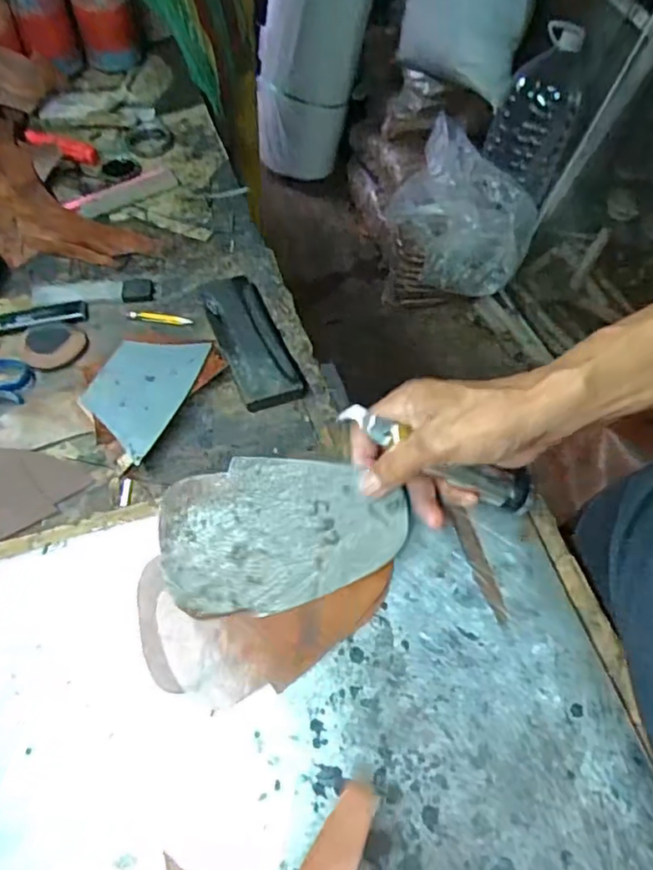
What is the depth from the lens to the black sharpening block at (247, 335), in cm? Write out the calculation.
Edges: (225, 279), (280, 404)
Physical size parallel to the image plane ~ 12.5 cm
Size in the image = sqrt((280 - 225)**2 + (404 - 279)**2) = 137 px
Focal length ~ 610 px
Distance = focal length * physical size / size in the image = 610 * 12.5 / 137 = 55.7 cm
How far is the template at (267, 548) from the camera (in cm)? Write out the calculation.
Edges: (158, 538), (409, 530)
Physical size parallel to the image plane ~ 16.5 cm
Size in the image = sqrt((409 - 158)**2 + (538 - 530)**2) = 251 px
Distance = focal length * physical size / size in the image = 610 * 16.5 / 251 = 40.1 cm
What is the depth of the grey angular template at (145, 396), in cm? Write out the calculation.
Edges: (211, 344), (126, 462)
Physical size parallel to the image plane ~ 12.1 cm
Size in the image = sqrt((211 - 126)**2 + (462 - 344)**2) = 145 px
Distance = focal length * physical size / size in the image = 610 * 12.1 / 145 = 50.9 cm
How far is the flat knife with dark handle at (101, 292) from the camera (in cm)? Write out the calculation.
Edges: (31, 295), (155, 290)
Physical size parallel to the image plane ~ 11.9 cm
Size in the image = sqrt((155 - 31)**2 + (295 - 290)**2) = 124 px
Distance = focal length * physical size / size in the image = 610 * 11.9 / 124 = 58.5 cm
